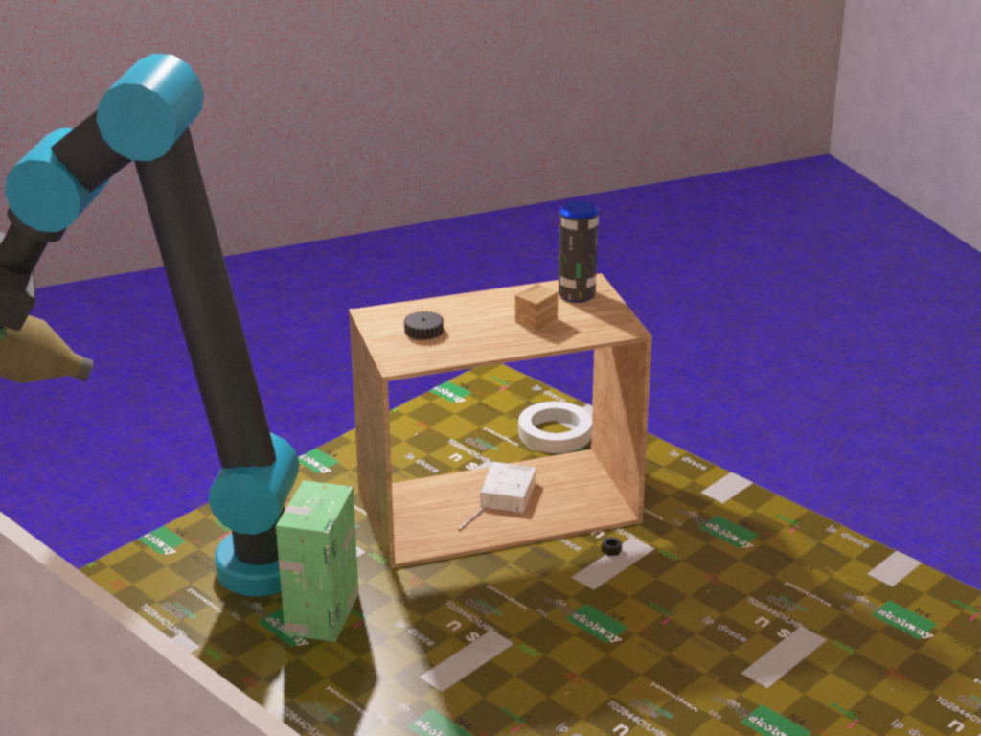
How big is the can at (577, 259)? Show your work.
True size ≈ 14.1 cm
Endpoints: (576, 302), (579, 200)
Size in the image = √((579 - 576)² + (302 - 200)²) = 102 px
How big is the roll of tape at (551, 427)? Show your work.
True size ≈ 11.0 cm
Endpoints: (519, 427), (591, 427)
Size in the image = 591 - 519 = 72 px
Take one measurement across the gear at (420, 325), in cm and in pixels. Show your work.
True size ≈ 5.1 cm
Endpoints: (404, 325), (443, 325)
Size in the image = 443 - 404 = 39 px
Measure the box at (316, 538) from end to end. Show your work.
True size ≈ 20.2 cm
Endpoints: (313, 482), (322, 639)
Size in the image = √((322 - 313)² + (639 - 482)²) = 157 px
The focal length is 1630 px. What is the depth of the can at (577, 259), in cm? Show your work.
Depth = focal length × true size / size in the image = 1630 × 14.1 / 102 = 225.3 cm
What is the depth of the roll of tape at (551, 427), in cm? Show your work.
Depth = focal length × true size / size in the image = 1630 × 11.0 / 72 = 249.0 cm
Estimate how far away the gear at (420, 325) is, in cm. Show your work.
Depth = focal length × true size / size in the image = 1630 × 5.1 / 39 = 213.2 cm
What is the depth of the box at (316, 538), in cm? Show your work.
Depth = focal length × true size / size in the image = 1630 × 20.2 / 157 = 209.7 cm
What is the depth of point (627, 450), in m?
2.310
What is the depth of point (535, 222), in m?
5.024
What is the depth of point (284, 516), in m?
2.036
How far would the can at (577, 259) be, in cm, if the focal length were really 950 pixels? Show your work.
Depth = focal length × true size / size in the image = 950 × 14.1 / 102 = 131.3 cm
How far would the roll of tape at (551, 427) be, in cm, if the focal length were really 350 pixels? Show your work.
Depth = focal length × true size / size in the image = 350 × 11.0 / 72 = 53.5 cm
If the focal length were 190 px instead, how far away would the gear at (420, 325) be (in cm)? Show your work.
Depth = focal length × true size / size in the image = 190 × 5.1 / 39 = 24.8 cm
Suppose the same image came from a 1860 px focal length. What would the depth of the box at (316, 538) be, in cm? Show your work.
Depth = focal length × true size / size in the image = 1860 × 20.2 / 157 = 239.3 cm
